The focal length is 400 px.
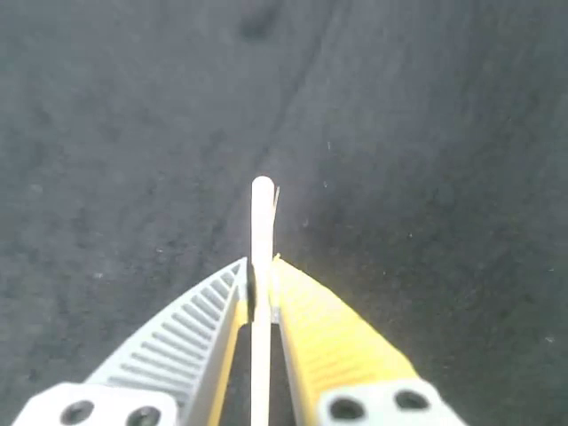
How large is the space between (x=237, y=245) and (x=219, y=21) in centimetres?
8.4

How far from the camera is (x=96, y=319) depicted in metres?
0.16

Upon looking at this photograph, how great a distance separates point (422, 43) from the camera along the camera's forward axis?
15.4 cm

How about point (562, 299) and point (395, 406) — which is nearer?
point (395, 406)

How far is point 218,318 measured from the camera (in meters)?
0.10

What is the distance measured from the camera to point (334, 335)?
0.10 metres

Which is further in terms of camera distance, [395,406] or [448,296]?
[448,296]

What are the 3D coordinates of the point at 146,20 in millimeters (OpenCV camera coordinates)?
(-45, -67, 145)

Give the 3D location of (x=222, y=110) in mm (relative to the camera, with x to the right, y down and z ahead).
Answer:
(-20, -37, 152)

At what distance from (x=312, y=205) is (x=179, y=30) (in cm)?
8.2

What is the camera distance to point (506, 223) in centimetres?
17.0

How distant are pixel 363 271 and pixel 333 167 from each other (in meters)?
0.04

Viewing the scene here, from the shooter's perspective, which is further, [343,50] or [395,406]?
[343,50]

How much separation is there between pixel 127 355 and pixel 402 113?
0.420ft

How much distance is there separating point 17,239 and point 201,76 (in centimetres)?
9.3

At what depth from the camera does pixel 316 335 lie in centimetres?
9.7

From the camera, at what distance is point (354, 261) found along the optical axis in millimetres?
167

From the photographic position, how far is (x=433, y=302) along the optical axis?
17.3 cm

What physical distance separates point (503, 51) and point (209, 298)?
0.473ft

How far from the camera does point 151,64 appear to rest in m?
0.15

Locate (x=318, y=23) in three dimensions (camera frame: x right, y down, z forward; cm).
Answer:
(1.6, -6.8, 15.0)
